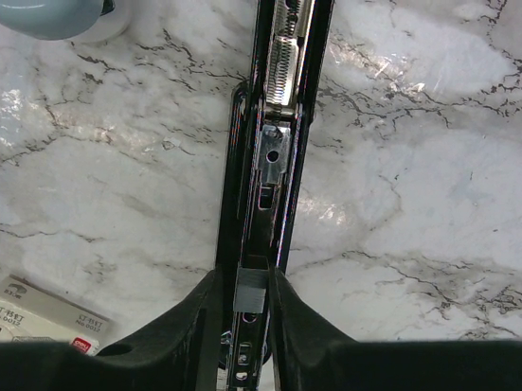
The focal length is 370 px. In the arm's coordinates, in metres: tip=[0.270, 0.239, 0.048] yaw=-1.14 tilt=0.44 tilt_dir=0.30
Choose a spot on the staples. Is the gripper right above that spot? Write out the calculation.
Staples: pixel (250, 291)
Going straight down, the gripper lands at: (245, 273)
Offset right in the image ≈ 0.002 m
Offset up in the image ≈ -0.008 m
Image right, in the arm's axes = (cos(yaw), sin(yaw)) = (cos(-1.14), sin(-1.14)) = (0.418, -0.909)
Image up, in the arm's axes = (-sin(yaw), cos(yaw)) = (0.909, 0.418)
Move = offset right × image right + offset up × image up = 0.002 × (0.418, -0.909) + (-0.008) × (0.909, 0.418) = (-0.006, -0.005) m
Goal = tip + move = (0.270, 0.239) + (-0.006, -0.005) = (0.264, 0.234) m
Length of the move = √((-0.006)² + (-0.005)²) = 0.008 m
Lined up (within 0.02 m)? 0.008 < 0.02, so yes
